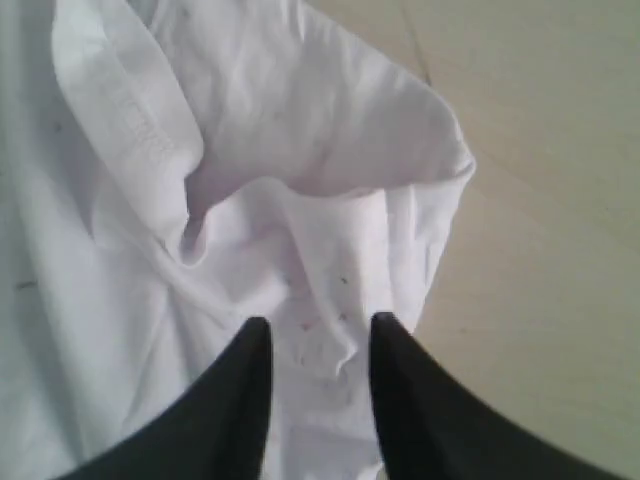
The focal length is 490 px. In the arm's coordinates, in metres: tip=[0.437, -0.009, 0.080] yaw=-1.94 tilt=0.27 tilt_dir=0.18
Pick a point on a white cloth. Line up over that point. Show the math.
White cloth: pixel (267, 170)
Going straight down, the gripper lands at: (345, 285)
Offset right in the image ≈ -0.032 m
Offset up in the image ≈ 0.042 m
Image right, in the arm's axes = (cos(yaw), sin(yaw)) = (cos(-1.94), sin(-1.94)) = (-0.361, -0.933)
Image up, in the arm's axes = (-sin(yaw), cos(yaw)) = (0.933, -0.361)
Move = offset right * image right + offset up * image up = -0.032 * (-0.361, -0.933) + 0.042 * (0.933, -0.361) = (0.051, 0.015) m
New position = tip + move = (0.437, -0.009) + (0.051, 0.015) = (0.488, 0.006) m
Length of the move = sqrt(0.051^2 + 0.015^2) = 0.053 m
Already lined up (within 0.02 m)? 0.053 >= 0.02, so no
